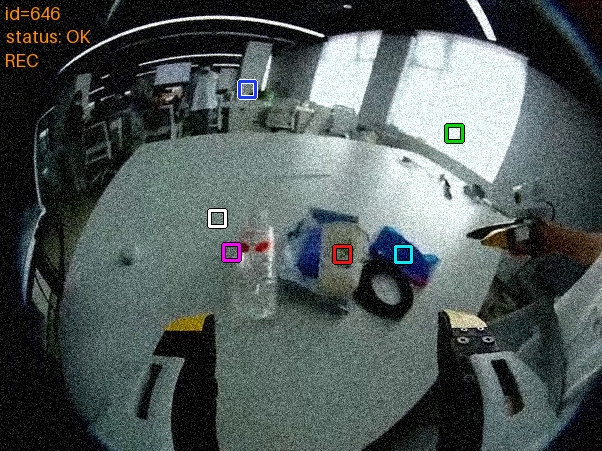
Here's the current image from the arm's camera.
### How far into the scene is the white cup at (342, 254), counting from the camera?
About 24.9 cm

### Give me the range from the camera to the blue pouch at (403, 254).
About 35.8 cm

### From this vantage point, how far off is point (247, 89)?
About 422.4 cm

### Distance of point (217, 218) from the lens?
About 34.5 cm

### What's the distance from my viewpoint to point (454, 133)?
About 178.5 cm

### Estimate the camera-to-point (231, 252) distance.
About 29.2 cm

